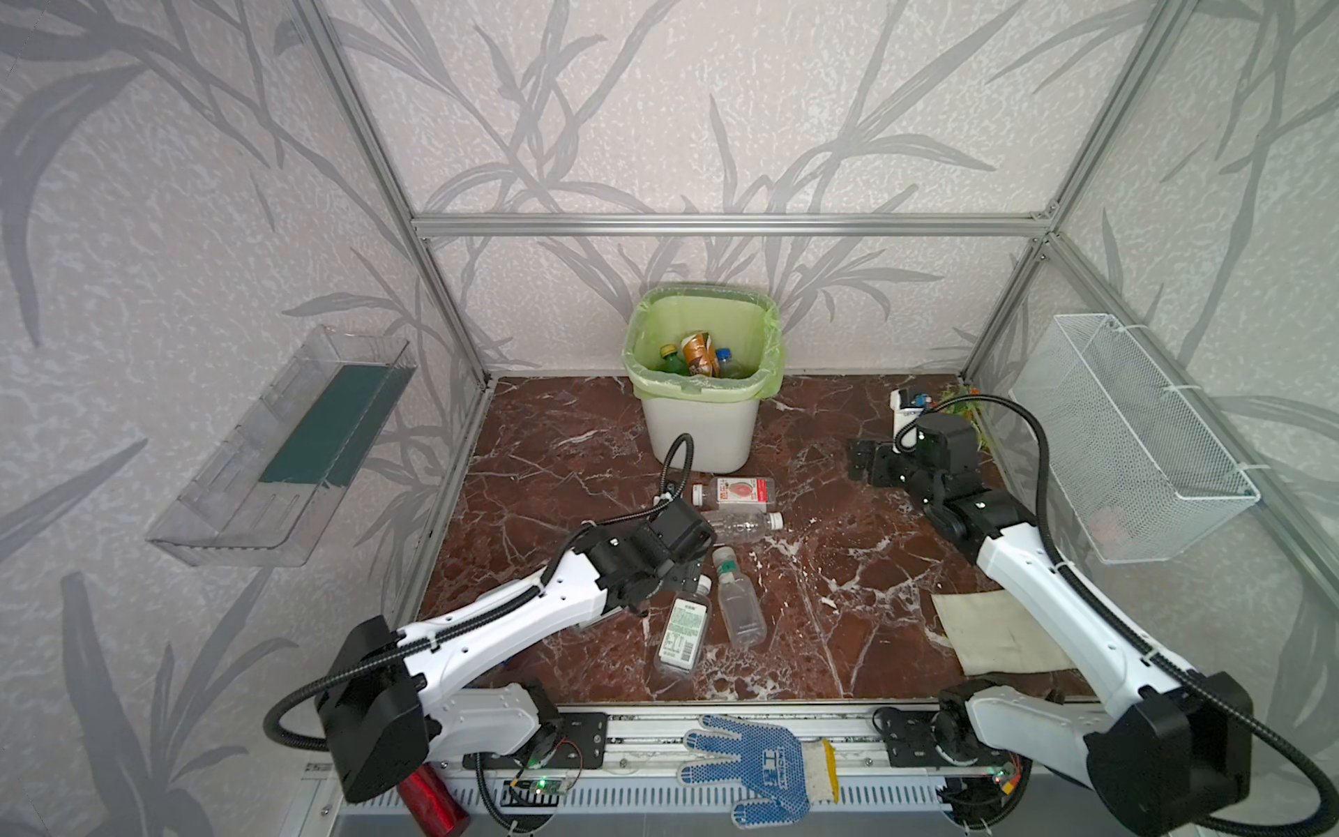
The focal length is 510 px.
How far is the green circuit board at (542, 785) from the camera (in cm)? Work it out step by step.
Physical size ≈ 7.6 cm
Edge pixels: (516, 785), (569, 785)
Size in the image = 569 - 516 = 53 px
Distance from the camera = focal length × physical size / size in the image = 510 × 7.6 / 53 = 73.1 cm
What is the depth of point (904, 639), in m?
0.852
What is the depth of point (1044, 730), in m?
0.529
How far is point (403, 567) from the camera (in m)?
0.972
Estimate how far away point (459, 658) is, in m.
0.434
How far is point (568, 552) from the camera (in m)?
0.537
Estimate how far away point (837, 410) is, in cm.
117.6
